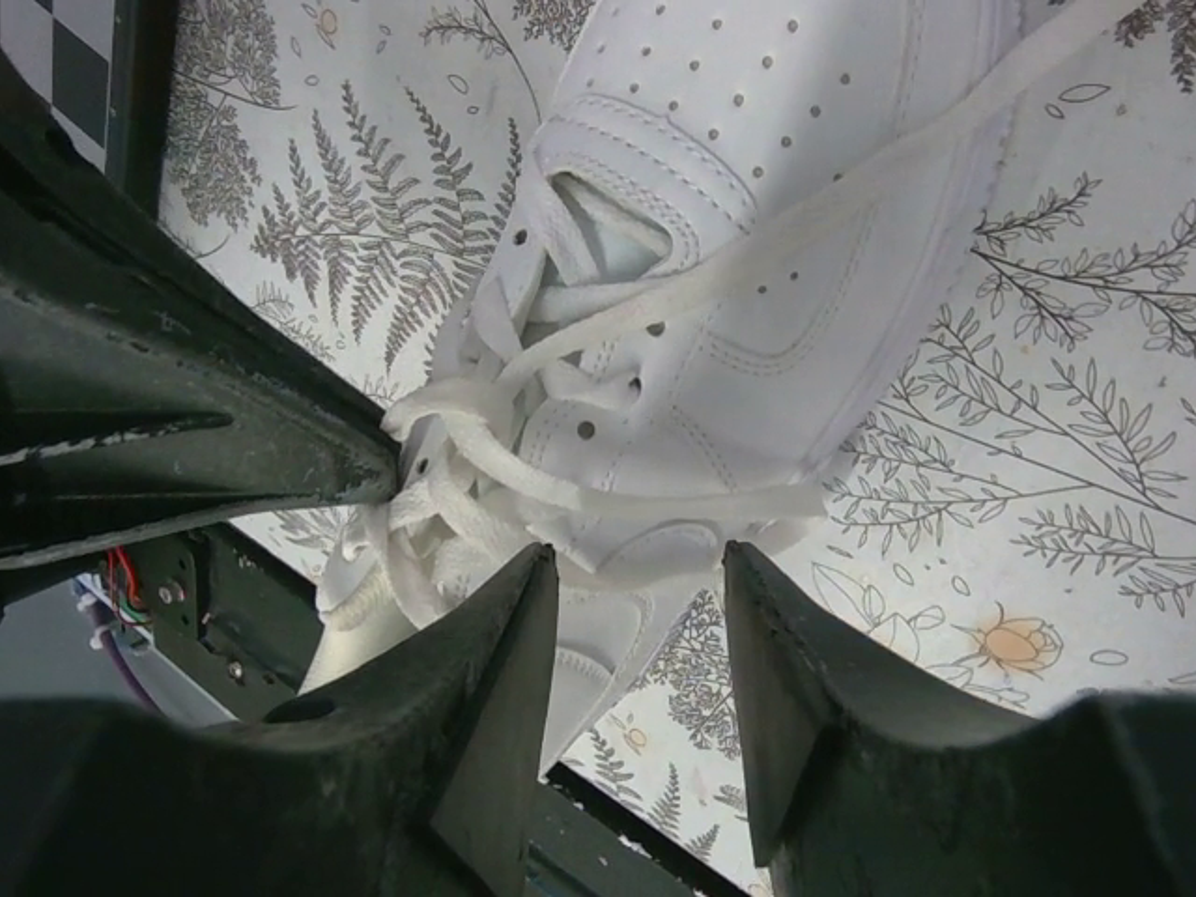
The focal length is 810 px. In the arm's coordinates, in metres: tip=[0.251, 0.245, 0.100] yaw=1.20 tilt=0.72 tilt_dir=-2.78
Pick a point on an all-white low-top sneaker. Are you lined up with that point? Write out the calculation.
All-white low-top sneaker: at (683, 335)
Spot straight below the gripper: (736, 479)
Error right in the image ≈ -0.006 m
Error up in the image ≈ 0.035 m
Image right, in the arm's axes = (cos(yaw), sin(yaw)) = (cos(1.20), sin(1.20)) = (0.362, 0.932)
Image up, in the arm's axes = (-sin(yaw), cos(yaw)) = (-0.932, 0.362)
Move = error right · image right + error up · image up = -0.006 · (0.362, 0.932) + 0.035 · (-0.932, 0.362) = (-0.035, 0.007) m
Goal = tip + move = (0.251, 0.245) + (-0.035, 0.007) = (0.216, 0.252) m
Length of the move = √((-0.035)² + 0.007²) = 0.036 m
Lined up (within 0.02 m)? 0.036 ≥ 0.02, so no
